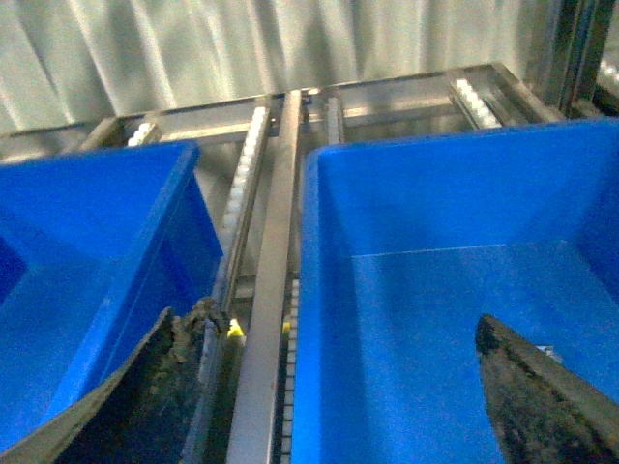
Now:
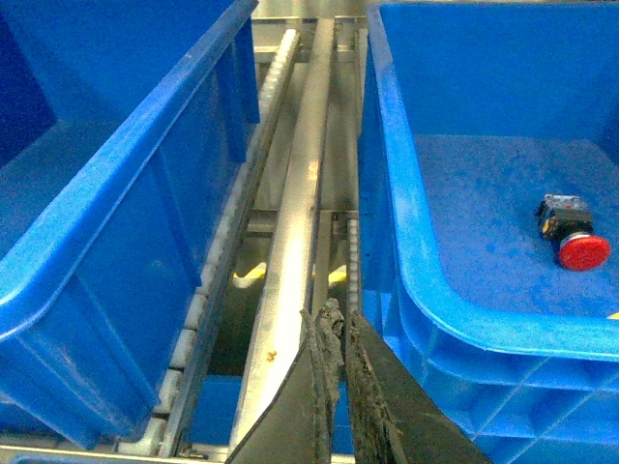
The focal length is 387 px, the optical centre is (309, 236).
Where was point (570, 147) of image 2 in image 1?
[549, 251]
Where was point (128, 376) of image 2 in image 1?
out of view
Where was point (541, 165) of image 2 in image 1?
[519, 283]
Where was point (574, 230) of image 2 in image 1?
hidden
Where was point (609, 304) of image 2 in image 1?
out of view
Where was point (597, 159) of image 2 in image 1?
[579, 267]
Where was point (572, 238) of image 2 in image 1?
hidden
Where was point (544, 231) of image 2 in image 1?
hidden
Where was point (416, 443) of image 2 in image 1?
on the gripper
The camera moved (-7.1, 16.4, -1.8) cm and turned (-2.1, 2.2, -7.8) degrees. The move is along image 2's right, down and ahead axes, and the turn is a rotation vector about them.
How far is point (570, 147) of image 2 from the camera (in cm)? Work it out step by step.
Same point in image 1: (549, 251)
Lens distortion: small
With the camera's turn undone = (549, 251) rotated by (2.1, -2.2, 7.8) degrees = (525, 267)
Parallax in y = 267 - 147 = 120 px
Pixels from centre = 267 - 236 = 31 px
Depth = (focal length * move down - pixels from centre * move ahead) / parallax = (387 * 16.4 - 31 * (-1.8)) / 120 = (6346.8 - (-55.8)) / 120 = 6402.6 / 120 = 53.4 cm
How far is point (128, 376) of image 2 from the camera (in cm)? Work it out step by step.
Same point in image 1: out of view, so can't triangulate
Depth by eye ≈ 24.2 cm
